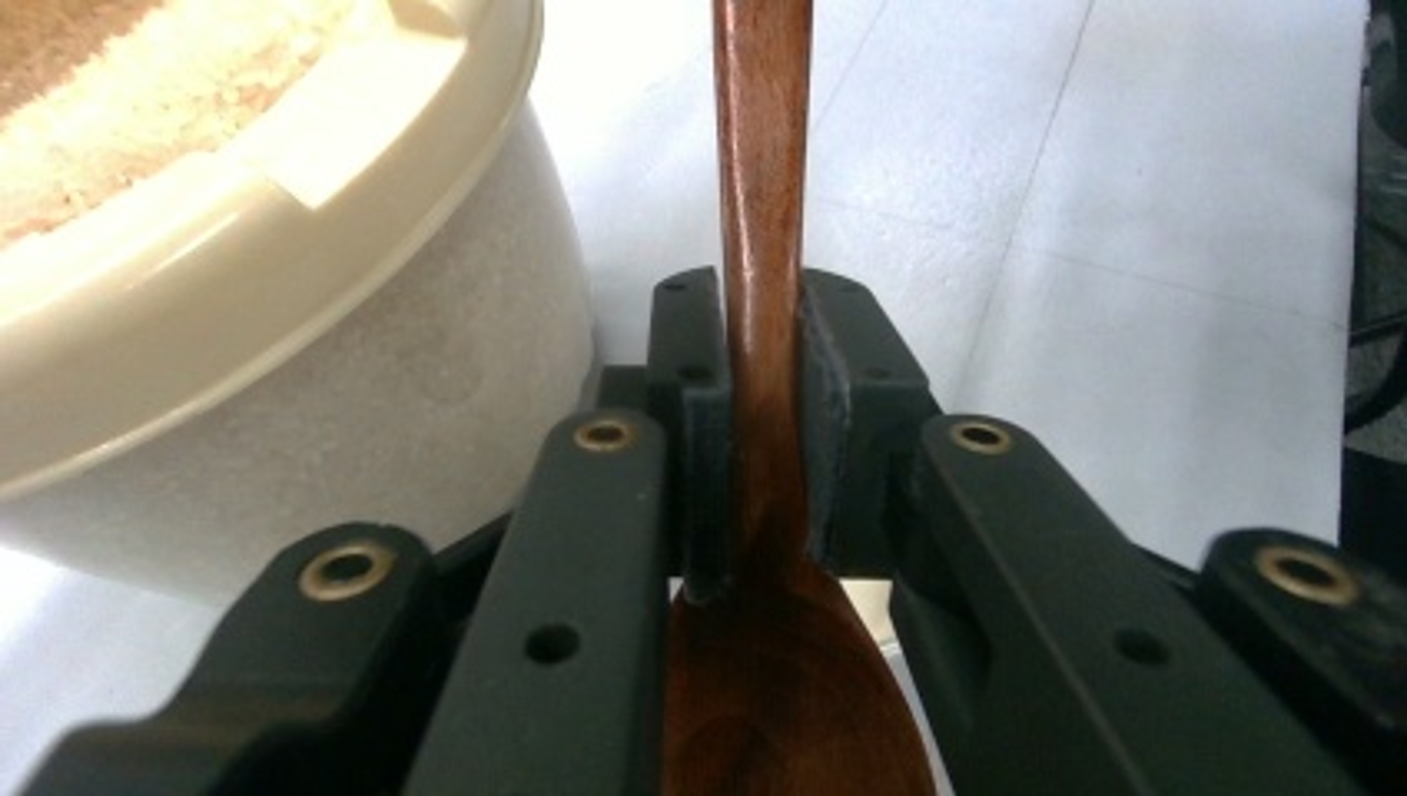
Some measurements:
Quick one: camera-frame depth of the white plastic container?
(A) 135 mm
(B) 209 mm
(A) 135 mm

